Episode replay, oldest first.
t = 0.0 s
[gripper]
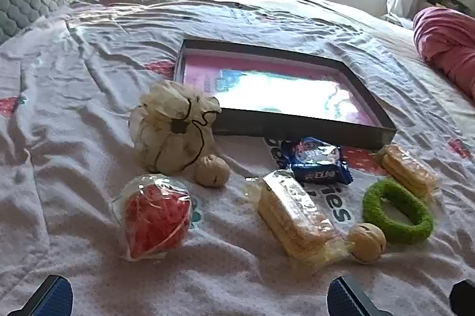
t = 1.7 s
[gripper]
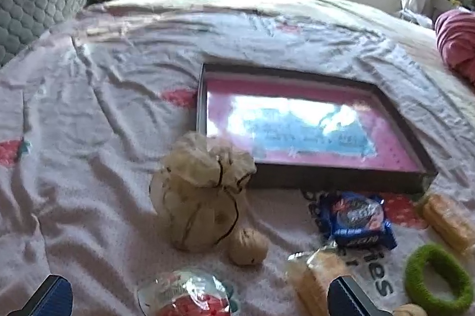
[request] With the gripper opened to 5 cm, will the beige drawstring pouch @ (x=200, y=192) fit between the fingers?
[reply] Nope.
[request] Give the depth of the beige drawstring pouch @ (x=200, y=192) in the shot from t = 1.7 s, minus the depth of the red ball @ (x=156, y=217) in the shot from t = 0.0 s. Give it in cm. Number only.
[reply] 5.2
